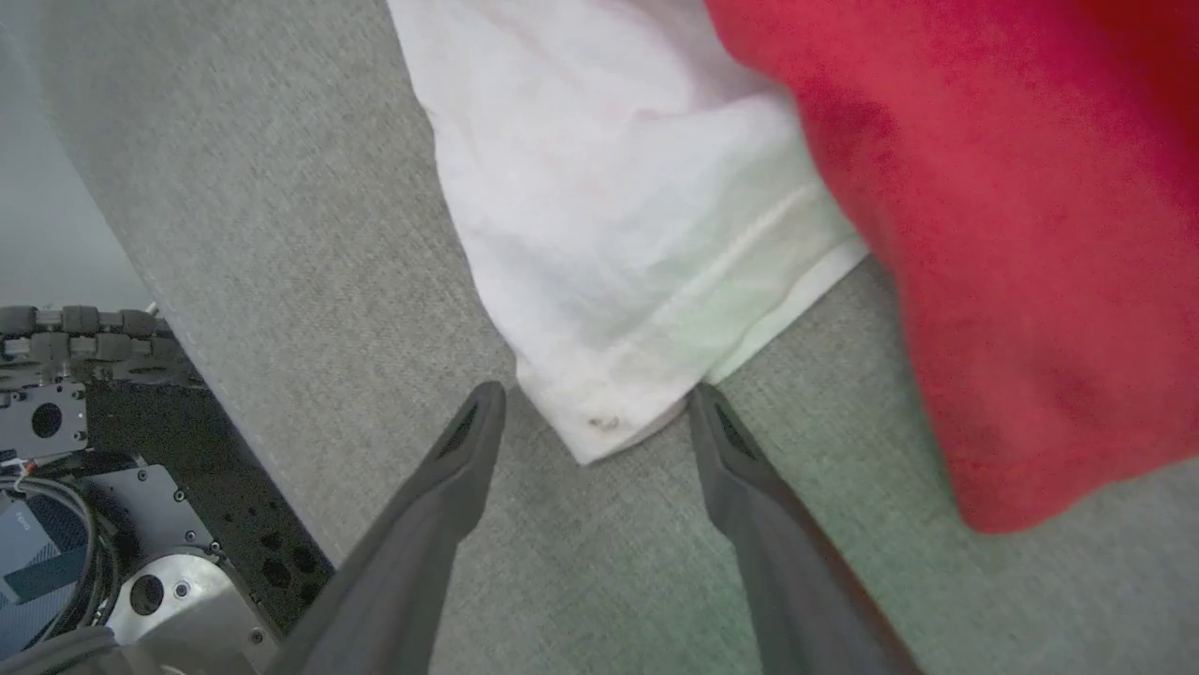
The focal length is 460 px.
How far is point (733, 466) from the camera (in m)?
0.083
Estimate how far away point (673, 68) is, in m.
0.107
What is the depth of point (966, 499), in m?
0.103
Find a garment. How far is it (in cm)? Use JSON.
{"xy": [656, 231], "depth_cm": 10.4}
